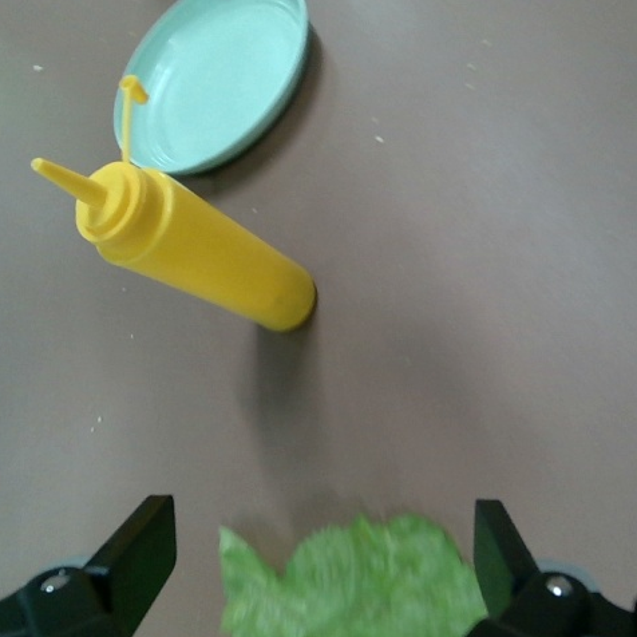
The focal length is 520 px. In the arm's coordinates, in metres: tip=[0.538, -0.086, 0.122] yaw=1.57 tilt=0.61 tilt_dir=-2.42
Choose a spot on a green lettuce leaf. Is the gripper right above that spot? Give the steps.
Green lettuce leaf: pixel (364, 581)
Where the gripper would land: (440, 503)
Error right in the image ≈ -0.040 m
Error up in the image ≈ -0.038 m
Image right, in the arm's axes = (cos(yaw), sin(yaw)) = (cos(1.57), sin(1.57)) = (0.001, 1.000)
Image up, in the arm's axes = (-sin(yaw), cos(yaw)) = (-1.000, 0.001)
Move = error right × image right + error up × image up = -0.040 × (0.001, 1.000) + (-0.038) × (-1.000, 0.001) = (0.038, -0.040) m
New position = tip + move = (0.538, -0.086) + (0.038, -0.040) = (0.576, -0.126) m
Length of the move = √(0.038² + (-0.040)²) = 0.055 m
Lined up (within 0.02 m)? 0.055 ≥ 0.02, so no
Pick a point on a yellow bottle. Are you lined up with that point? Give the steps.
Yellow bottle: pixel (147, 225)
Where the gripper would land: (440, 503)
Error right in the image ≈ -0.082 m
Error up in the image ≈ 0.116 m
Image right, in the arm's axes = (cos(yaw), sin(yaw)) = (cos(1.57), sin(1.57)) = (0.001, 1.000)
Image up, in the arm's axes = (-sin(yaw), cos(yaw)) = (-1.000, 0.001)
Move = error right × image right + error up × image up = -0.082 × (0.001, 1.000) + 0.116 × (-1.000, 0.001) = (-0.116, -0.082) m
New position = tip + move = (0.538, -0.086) + (-0.116, -0.082) = (0.422, -0.168) m
Length of the move = √((-0.116)² + (-0.082)²) = 0.142 m
Lined up (within 0.02 m)? 0.142 ≥ 0.02, so no
